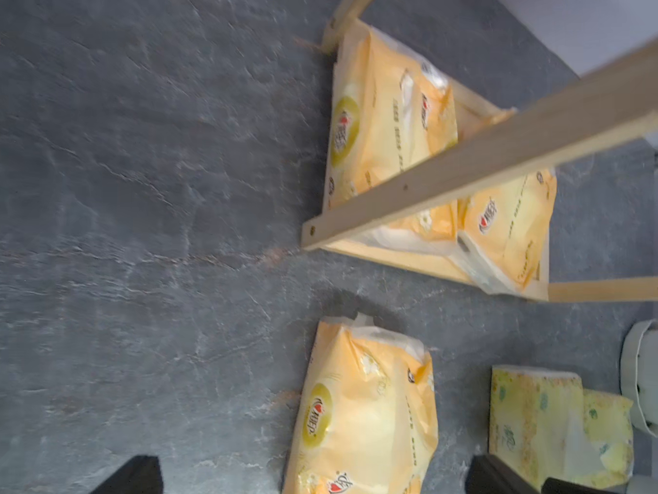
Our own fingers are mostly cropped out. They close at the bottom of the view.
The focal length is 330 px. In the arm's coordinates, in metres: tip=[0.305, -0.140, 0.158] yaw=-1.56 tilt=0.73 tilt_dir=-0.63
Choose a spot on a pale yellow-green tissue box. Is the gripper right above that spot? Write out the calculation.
Pale yellow-green tissue box: at (561, 432)
Where the gripper would land: (206, 386)
Error right in the picture ≈ 0.326 m
Error up in the picture ≈ -0.062 m
Picture right, in the arm's axes = (cos(yaw), sin(yaw)) = (cos(-1.56), sin(-1.56)) = (0.011, -1.000)
Picture up, in the arm's axes = (-sin(yaw), cos(yaw)) = (1.000, 0.011)
Move = error right * picture right + error up * picture up = 0.326 * (0.011, -1.000) + (-0.062) * (1.000, 0.011) = (-0.058, -0.327) m
Target = tip + move = (0.305, -0.140) + (-0.058, -0.327) = (0.247, -0.467) m
Distance to move = sqrt((-0.058)^2 + (-0.327)^2) = 0.332 m
Lined up (within 0.02 m)? 0.332 >= 0.02, so no
